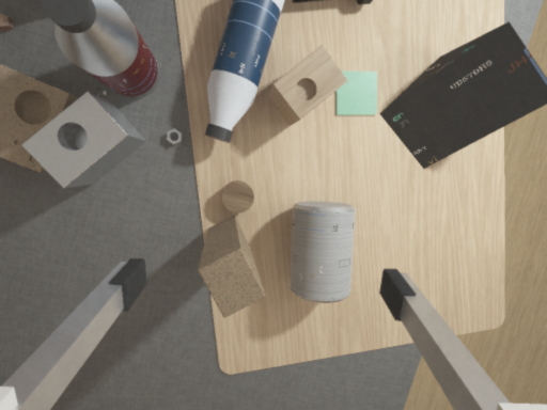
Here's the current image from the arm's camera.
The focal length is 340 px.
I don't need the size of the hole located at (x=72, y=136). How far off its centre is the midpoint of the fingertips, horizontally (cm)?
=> approx. 17.8 centimeters
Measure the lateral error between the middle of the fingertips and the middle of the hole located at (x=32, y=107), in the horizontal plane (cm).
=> approx. 24.6 centimeters
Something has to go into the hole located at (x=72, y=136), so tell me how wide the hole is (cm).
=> approx. 2.7 centimeters
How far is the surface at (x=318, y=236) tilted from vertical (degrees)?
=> approx. 67°
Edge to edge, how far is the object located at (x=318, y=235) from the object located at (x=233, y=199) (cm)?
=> approx. 4.8 centimeters
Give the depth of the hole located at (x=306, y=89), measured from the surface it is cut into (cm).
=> approx. 1.0 centimeters
